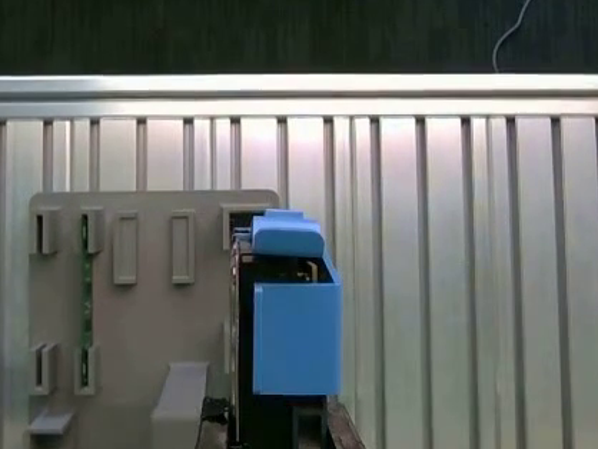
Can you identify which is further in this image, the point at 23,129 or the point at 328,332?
the point at 23,129

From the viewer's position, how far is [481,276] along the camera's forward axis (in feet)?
1.650

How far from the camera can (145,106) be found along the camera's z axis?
1.519 ft

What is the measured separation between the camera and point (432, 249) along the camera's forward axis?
1.631 feet

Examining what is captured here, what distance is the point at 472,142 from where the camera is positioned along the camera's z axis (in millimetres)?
499

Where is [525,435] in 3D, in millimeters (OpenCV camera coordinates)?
(190, 178, 511)

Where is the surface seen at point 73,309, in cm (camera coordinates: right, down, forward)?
(-18.3, 6.9, 44.9)

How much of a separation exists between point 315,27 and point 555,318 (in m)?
0.965

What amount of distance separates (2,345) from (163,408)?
0.653 ft

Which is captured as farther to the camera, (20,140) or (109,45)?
(109,45)

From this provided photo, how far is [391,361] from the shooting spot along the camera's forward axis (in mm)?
495

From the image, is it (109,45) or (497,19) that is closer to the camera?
(109,45)

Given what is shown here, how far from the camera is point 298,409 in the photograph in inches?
5.09

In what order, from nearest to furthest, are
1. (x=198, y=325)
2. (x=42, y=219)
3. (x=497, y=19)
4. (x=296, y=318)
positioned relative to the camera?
(x=296, y=318), (x=42, y=219), (x=198, y=325), (x=497, y=19)

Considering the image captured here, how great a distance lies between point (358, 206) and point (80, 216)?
22.8cm

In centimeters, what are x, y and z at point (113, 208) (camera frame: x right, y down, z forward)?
(-15.1, -1.3, 45.1)

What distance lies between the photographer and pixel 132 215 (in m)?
0.445

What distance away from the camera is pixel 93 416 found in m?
0.454

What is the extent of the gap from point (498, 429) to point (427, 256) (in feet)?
0.519

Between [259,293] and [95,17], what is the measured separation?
129.7 centimetres

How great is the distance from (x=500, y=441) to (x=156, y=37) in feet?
3.549

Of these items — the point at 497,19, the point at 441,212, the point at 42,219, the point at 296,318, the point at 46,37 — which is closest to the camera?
the point at 296,318

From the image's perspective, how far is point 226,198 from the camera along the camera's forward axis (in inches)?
18.28
